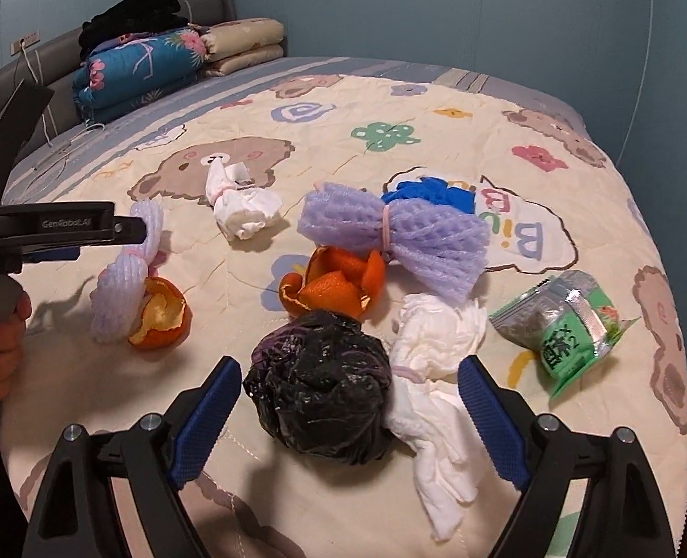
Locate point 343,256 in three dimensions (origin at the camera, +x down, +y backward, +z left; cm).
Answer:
(-1.4, -19.6, 0.0)

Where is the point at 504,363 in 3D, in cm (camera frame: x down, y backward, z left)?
(5.1, -16.2, -9.6)

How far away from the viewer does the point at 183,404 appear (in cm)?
8.1

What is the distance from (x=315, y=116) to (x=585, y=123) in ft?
4.754

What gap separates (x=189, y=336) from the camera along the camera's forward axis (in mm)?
189

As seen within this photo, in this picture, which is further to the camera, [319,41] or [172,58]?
[319,41]

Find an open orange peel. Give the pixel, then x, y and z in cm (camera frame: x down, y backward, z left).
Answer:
(334, 285), at (0.4, -18.4, 0.5)

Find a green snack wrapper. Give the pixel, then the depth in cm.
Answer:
(569, 330), 13.5 cm

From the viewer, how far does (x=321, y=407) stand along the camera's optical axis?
0.315ft

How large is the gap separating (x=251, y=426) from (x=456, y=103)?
59.2 centimetres

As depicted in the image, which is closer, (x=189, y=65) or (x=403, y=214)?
(x=403, y=214)

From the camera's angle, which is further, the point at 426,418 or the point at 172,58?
the point at 172,58

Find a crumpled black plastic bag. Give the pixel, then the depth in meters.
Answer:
[322, 385], 0.100 meters

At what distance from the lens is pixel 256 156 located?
37.6cm

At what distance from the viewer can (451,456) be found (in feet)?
0.372

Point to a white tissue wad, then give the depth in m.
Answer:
[429,360], 0.150 m

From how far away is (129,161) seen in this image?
1.332 feet

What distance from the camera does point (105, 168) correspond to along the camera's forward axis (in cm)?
40.5

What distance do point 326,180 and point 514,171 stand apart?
0.232 m

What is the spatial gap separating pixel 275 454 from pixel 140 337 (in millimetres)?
115

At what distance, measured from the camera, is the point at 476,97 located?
0.512 metres
